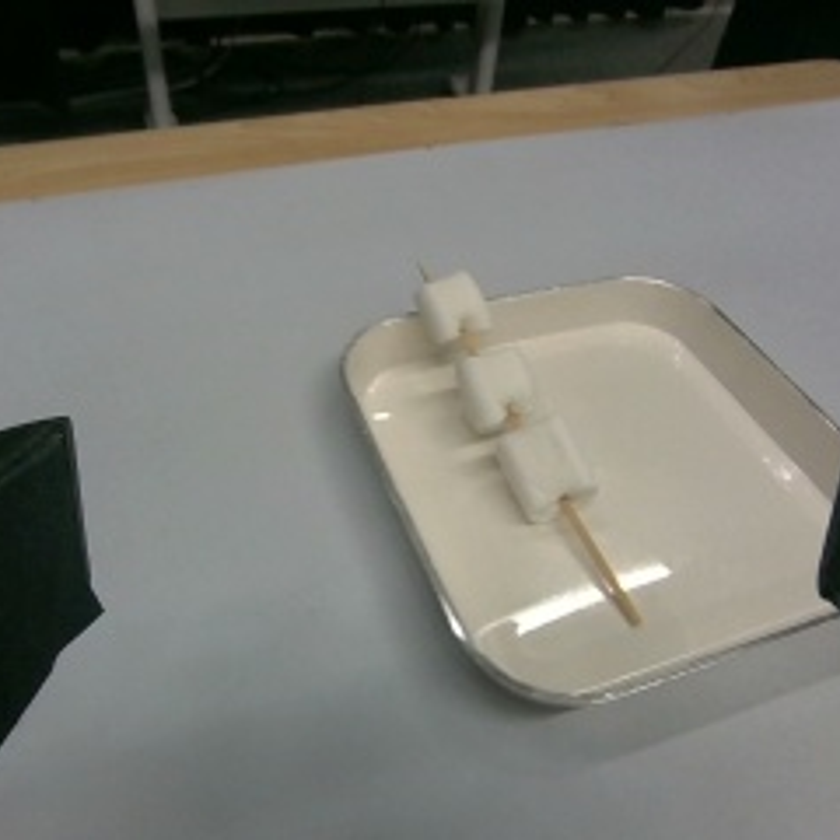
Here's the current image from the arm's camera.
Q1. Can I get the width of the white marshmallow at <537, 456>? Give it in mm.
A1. 25 mm

